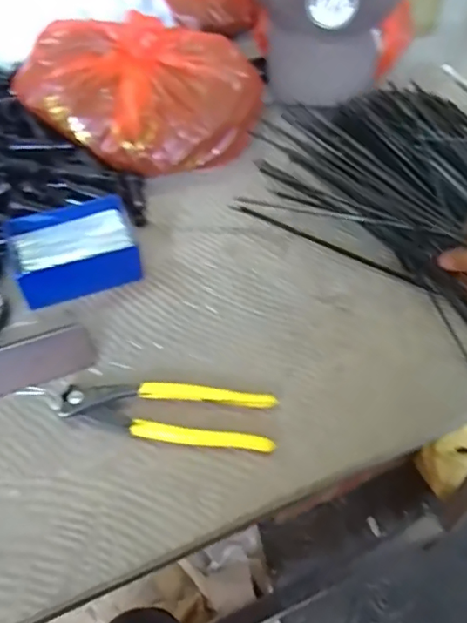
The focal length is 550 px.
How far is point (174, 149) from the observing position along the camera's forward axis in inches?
22.93

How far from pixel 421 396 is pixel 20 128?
0.490 meters

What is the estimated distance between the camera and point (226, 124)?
607mm

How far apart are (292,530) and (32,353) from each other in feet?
2.911

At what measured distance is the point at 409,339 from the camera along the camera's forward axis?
1.564ft

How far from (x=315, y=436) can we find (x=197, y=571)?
2.477 ft

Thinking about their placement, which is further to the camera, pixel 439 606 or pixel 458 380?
pixel 439 606

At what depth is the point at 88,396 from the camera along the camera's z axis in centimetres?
42.5

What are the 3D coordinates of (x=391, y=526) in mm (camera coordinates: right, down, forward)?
(336, 456, 1201)

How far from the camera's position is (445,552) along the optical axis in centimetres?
106.2

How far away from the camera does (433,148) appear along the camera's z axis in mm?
573

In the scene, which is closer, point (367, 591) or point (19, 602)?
point (19, 602)

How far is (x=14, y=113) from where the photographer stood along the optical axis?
0.586 meters

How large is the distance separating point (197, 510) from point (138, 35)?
49.6cm

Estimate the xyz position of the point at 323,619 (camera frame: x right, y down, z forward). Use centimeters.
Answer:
(17.1, 58.6, 108.4)

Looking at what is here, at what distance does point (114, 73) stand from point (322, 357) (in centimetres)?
38.6

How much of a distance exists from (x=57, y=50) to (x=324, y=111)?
317 millimetres

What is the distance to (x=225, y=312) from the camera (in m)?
0.499

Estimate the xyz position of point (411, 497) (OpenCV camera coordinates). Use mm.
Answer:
(385, 399, 1217)

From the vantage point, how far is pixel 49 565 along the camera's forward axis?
1.193ft

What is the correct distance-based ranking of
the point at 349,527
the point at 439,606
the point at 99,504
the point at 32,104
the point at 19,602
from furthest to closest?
the point at 349,527
the point at 439,606
the point at 32,104
the point at 99,504
the point at 19,602

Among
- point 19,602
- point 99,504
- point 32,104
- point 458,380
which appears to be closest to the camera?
point 19,602

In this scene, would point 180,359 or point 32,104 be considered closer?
point 180,359
